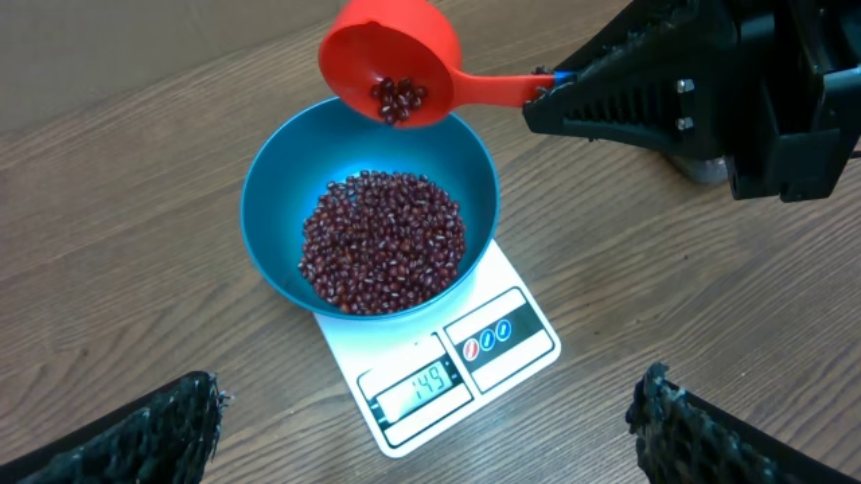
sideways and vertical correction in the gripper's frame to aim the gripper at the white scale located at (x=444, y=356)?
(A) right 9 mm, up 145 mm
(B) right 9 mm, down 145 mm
B
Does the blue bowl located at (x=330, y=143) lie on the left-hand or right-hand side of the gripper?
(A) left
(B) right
A
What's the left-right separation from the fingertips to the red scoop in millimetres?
Left 17 mm
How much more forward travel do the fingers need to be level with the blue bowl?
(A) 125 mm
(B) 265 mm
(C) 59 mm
B
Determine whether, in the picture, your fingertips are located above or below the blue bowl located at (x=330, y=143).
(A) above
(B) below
B
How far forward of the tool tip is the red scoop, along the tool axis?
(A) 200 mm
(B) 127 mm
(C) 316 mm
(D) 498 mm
B
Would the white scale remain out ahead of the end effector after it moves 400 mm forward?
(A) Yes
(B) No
B
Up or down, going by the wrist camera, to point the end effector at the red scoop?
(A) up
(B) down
A
